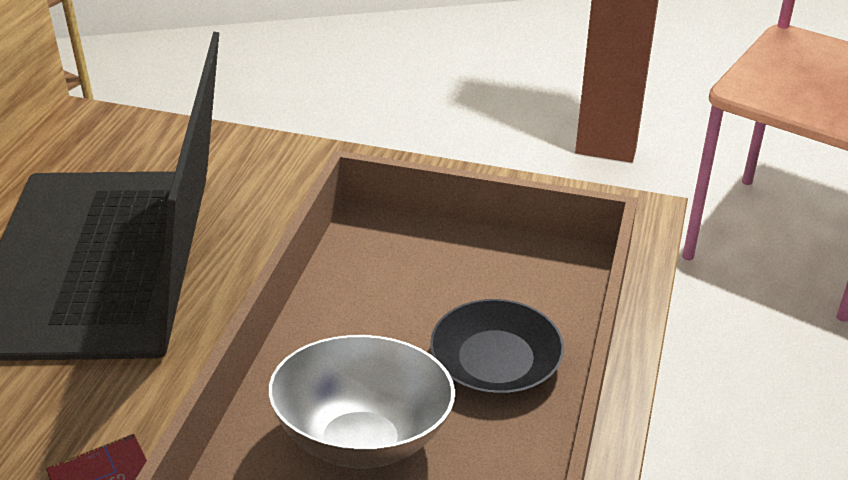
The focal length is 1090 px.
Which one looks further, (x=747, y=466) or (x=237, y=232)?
(x=747, y=466)

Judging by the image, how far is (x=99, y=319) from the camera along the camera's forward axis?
127.0 cm

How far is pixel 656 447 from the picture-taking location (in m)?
2.18

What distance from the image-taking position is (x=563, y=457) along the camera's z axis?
112.3cm

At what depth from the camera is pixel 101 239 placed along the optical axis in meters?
1.39

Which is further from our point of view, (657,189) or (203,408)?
(657,189)

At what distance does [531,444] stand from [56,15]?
110.60 inches

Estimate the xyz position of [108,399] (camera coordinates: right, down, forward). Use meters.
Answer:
(-0.346, 0.175, 1.189)

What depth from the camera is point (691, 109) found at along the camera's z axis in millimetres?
3173

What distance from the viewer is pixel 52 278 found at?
4.358ft

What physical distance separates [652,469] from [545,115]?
130.1 cm

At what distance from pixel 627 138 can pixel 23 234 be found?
1.87 meters

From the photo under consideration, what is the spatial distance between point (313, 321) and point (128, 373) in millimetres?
218

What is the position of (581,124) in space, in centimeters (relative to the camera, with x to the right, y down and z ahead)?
(42.5, -31.2, 292.7)

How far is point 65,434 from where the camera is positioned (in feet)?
3.77

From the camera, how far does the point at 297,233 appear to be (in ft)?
4.28

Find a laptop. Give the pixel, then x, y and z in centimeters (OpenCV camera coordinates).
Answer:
(104, 253), at (-40.2, 1.7, 136.5)

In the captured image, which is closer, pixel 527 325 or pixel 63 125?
pixel 527 325
